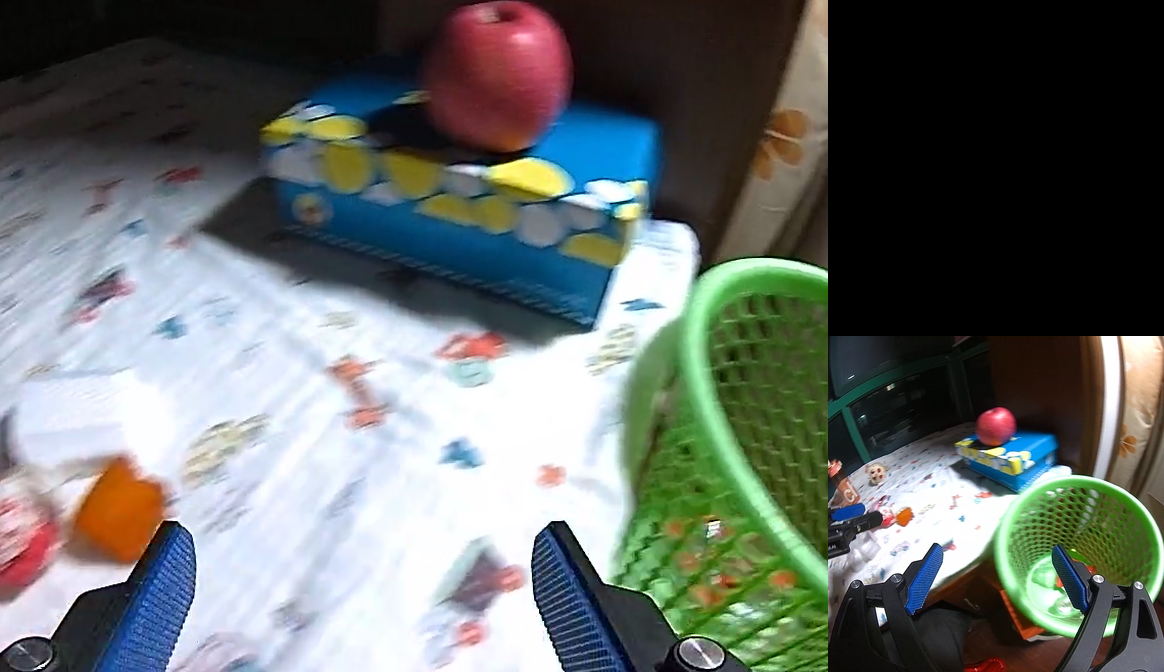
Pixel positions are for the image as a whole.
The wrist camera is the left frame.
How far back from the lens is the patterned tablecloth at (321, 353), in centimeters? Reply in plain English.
Looking through the camera, the patterned tablecloth at (321, 353) is about 34.3 cm away.
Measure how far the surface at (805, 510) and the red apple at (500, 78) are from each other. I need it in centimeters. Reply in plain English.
Taking depth into account, the surface at (805, 510) and the red apple at (500, 78) are 41.9 cm apart.
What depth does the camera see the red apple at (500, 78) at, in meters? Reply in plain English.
The camera sees the red apple at (500, 78) at a depth of 0.304 m.
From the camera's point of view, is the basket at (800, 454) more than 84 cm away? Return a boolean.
false
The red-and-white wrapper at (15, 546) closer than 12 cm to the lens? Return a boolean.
false
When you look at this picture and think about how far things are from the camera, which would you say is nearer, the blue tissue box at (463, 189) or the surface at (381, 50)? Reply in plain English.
The nearer to the camera, of the blue tissue box at (463, 189) and the surface at (381, 50), is the blue tissue box at (463, 189).
